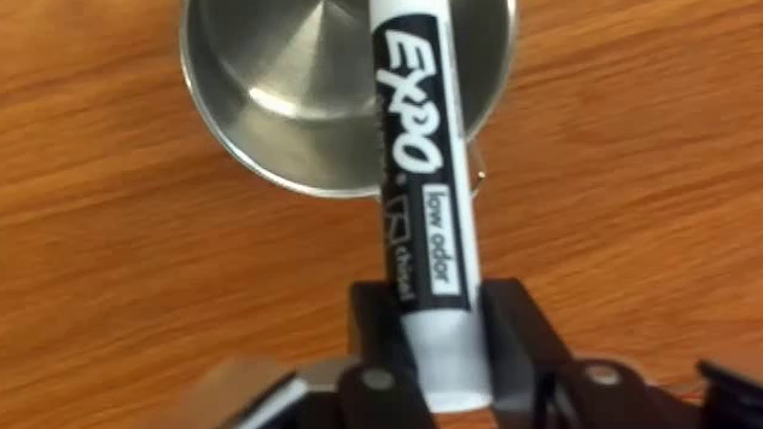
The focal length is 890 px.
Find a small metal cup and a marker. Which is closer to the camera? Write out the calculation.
Small metal cup: pixel (272, 28), depth: about 31.0 cm
Marker: pixel (426, 193), depth: about 16.9 cm
Compare the depths: 16.9 < 31.0
Closer: marker
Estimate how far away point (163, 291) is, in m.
0.351
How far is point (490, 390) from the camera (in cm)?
15.3
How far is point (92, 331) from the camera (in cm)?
35.6
